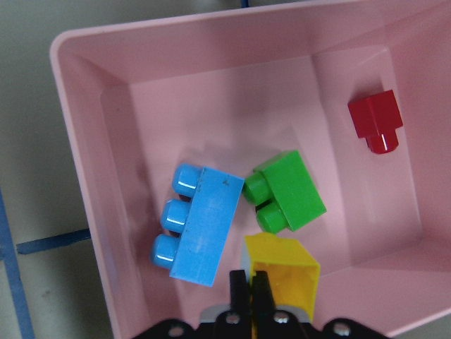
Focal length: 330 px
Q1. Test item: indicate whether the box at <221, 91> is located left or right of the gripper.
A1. left

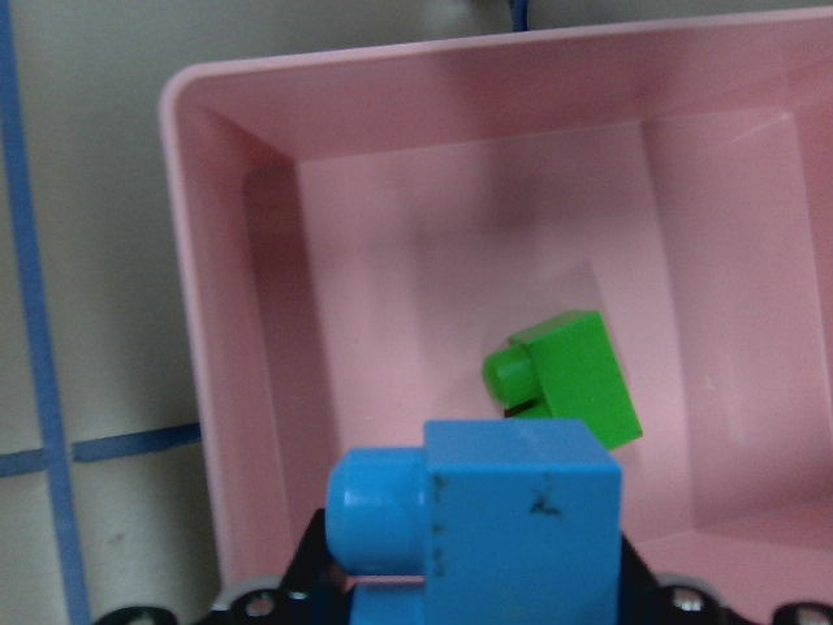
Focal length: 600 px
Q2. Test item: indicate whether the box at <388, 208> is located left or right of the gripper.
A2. left

